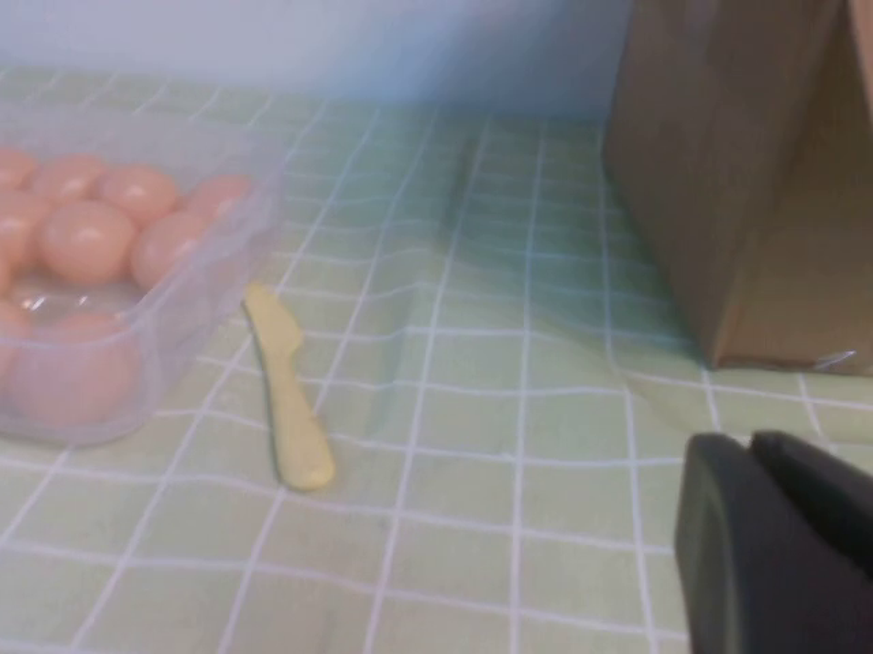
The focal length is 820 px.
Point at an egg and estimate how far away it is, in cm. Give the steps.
Location: (86, 239)
Endpoints: (76, 284), (94, 202)
Apparent size = sqrt((94 - 76)**2 + (284 - 202)**2) = 84 px
Physical size ~ 4.5 cm
Depth = focal length * physical size / apparent size = 820 * 4.5 / 84 = 43.9 cm
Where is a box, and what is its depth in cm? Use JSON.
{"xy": [738, 146], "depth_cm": 38.4}
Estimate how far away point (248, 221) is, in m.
0.43
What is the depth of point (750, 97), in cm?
37.3
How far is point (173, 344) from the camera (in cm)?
38.2
